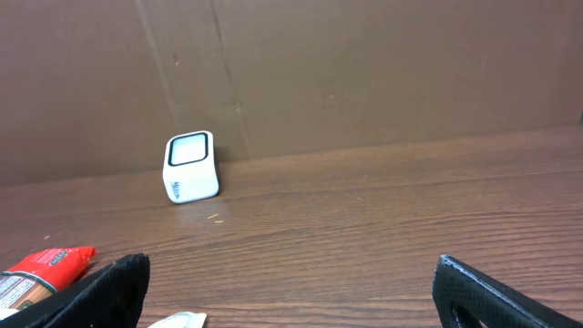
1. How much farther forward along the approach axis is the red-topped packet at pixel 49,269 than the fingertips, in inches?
7.7 in
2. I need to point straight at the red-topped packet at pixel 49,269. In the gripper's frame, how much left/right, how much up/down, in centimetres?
29.3 cm left, then 19.5 cm down
